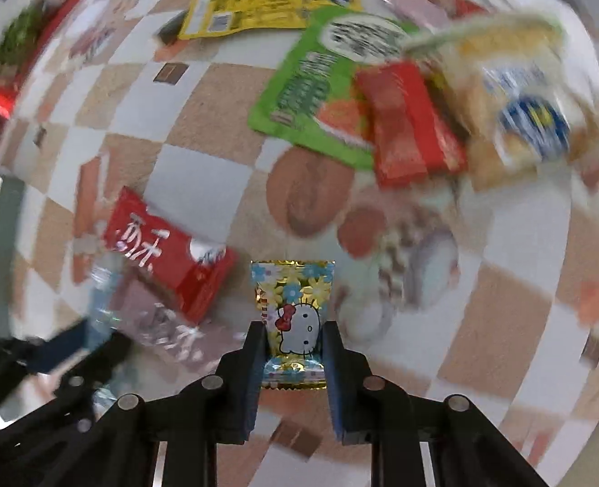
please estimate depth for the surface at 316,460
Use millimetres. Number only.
118

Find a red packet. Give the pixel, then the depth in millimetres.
168,251, 133 mm

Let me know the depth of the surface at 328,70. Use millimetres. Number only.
137

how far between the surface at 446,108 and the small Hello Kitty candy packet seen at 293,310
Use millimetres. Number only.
134

